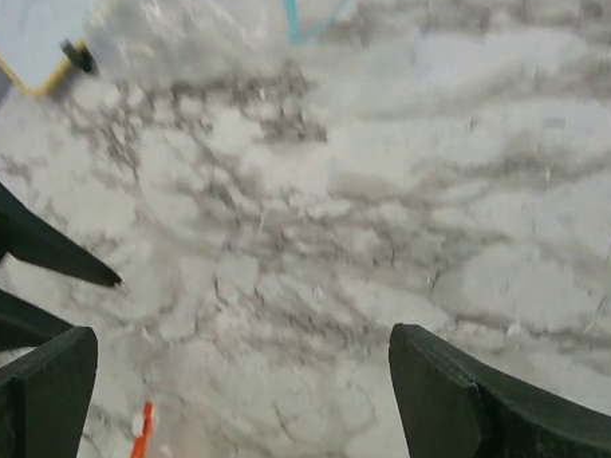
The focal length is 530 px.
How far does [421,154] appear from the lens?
1.162ft

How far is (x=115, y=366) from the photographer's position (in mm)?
420

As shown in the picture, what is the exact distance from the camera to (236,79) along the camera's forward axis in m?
0.477

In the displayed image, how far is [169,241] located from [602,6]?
1.120 feet

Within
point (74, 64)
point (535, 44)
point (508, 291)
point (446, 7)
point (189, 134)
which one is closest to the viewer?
point (508, 291)

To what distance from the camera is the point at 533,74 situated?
337mm

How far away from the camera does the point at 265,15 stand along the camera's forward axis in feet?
1.606

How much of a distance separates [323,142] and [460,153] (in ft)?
0.339

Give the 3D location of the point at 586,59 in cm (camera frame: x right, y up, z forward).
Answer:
(16.2, 9.8, 32.4)

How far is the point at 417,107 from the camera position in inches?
14.54

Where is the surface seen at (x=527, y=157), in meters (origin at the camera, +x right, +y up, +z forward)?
(0.128, 0.041, 0.319)

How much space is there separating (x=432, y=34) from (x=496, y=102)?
7.9cm

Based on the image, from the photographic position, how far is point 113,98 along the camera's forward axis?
0.570 meters

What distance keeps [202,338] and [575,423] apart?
33.4 centimetres

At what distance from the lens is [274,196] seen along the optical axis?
0.404 m

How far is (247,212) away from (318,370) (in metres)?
0.141

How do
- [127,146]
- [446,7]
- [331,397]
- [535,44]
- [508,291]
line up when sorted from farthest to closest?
1. [127,146]
2. [446,7]
3. [535,44]
4. [331,397]
5. [508,291]

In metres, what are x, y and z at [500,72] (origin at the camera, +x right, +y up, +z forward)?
(0.122, 0.098, 0.348)

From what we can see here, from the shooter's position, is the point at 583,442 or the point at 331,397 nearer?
the point at 583,442

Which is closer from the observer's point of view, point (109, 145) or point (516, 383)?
point (516, 383)

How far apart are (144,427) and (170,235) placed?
15.9cm

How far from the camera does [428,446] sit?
0.378ft

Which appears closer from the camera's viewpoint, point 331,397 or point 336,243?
point 331,397
